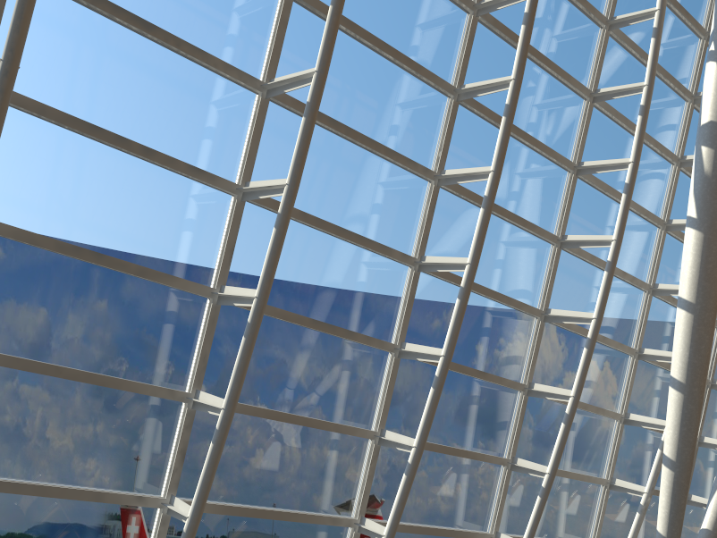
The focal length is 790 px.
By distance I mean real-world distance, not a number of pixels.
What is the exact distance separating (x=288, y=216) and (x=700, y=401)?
23.2 ft

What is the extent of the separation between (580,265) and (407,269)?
3670 millimetres

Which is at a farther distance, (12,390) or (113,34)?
(113,34)

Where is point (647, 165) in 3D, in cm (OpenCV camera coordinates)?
(473, -166, 1350)

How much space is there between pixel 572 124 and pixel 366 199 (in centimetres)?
417

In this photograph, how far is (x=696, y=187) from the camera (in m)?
11.5

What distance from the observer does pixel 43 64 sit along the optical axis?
7.12 meters

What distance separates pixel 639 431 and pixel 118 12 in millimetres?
10775

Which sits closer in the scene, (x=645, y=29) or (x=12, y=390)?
(x=12, y=390)

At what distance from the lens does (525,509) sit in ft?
38.6

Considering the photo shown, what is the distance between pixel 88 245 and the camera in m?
7.38

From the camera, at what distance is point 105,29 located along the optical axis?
24.6 ft

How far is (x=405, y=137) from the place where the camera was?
997 cm

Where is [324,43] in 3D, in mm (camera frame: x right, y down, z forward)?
(-337, -2134, 7856)

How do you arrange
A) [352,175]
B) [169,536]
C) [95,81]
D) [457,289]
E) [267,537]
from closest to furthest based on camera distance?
[95,81]
[169,536]
[267,537]
[352,175]
[457,289]

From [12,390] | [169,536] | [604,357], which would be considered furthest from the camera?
[604,357]

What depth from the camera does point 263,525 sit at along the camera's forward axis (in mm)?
8677

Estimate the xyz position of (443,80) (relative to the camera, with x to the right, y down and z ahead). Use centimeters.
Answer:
(105, -232, 1027)

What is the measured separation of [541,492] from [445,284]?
3.23 meters

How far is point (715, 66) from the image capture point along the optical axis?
11.5m

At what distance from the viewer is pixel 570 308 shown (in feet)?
40.3

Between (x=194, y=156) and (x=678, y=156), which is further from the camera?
(x=678, y=156)

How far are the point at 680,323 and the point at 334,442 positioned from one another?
5457mm
